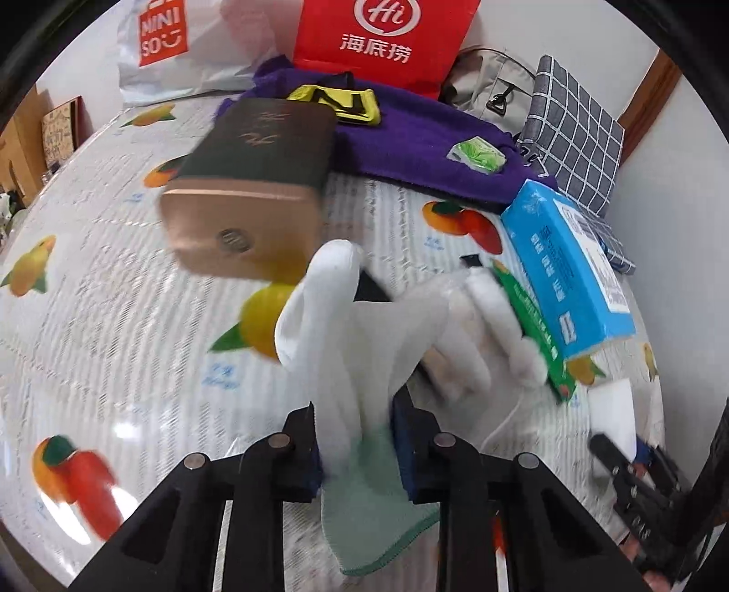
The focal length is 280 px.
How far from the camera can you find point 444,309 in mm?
121

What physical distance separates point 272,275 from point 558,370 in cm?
21.1

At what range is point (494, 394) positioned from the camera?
15.6 centimetres

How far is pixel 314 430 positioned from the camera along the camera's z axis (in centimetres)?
8.4

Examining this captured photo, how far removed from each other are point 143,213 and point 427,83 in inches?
15.63

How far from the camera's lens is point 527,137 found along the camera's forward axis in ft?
0.930

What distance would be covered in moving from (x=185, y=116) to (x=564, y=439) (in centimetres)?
49.1

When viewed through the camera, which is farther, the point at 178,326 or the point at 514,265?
the point at 514,265

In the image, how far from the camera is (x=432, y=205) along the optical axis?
225 millimetres

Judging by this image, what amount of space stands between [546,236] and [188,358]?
0.268 m

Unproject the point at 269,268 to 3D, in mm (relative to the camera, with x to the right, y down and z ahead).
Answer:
(-48, -26, 143)

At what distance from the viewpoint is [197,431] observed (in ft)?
0.351

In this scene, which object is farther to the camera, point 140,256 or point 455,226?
point 455,226

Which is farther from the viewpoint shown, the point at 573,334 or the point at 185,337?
the point at 573,334

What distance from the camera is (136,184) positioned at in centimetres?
16.1

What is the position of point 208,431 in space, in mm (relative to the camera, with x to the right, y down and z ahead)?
(-70, 54, 109)

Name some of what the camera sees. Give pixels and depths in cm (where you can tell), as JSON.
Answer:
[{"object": "white glove", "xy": [346, 328]}, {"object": "gold-ended box", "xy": [246, 191], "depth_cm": 10.1}]

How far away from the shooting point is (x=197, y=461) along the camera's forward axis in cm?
6.2
